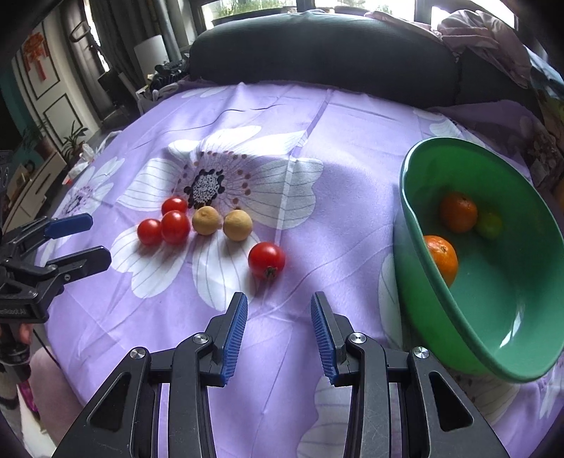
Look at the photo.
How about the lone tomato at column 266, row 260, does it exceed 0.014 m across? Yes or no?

yes

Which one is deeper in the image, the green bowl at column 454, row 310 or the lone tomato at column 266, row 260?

the lone tomato

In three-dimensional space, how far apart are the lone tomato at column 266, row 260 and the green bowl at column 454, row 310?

12.1 cm

